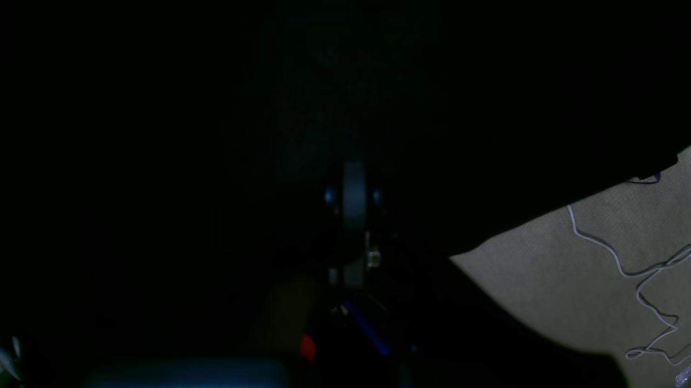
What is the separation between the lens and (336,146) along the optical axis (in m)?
0.165

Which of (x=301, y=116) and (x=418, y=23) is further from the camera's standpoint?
(x=301, y=116)

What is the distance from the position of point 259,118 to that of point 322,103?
0.041 meters

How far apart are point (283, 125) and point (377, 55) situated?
65 millimetres

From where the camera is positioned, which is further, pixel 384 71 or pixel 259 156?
pixel 259 156

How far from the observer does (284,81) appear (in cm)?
15.7

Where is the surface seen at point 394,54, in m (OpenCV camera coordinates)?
(0.021, -0.066, 0.136)

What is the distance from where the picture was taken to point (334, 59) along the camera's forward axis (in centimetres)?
14.4

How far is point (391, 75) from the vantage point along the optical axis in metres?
0.141

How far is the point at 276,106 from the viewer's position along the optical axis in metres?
0.164

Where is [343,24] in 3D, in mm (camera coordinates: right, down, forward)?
(-3, -80, 136)

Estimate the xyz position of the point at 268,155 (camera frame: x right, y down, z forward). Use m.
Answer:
(-0.050, -0.025, 0.179)

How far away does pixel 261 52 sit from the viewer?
15.3 centimetres

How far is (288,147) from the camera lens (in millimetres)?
173

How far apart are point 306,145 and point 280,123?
0.75 inches

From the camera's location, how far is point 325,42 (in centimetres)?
14.2

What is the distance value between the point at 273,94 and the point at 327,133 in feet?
0.120

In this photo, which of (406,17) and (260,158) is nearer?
(406,17)

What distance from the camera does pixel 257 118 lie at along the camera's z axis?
0.171 metres
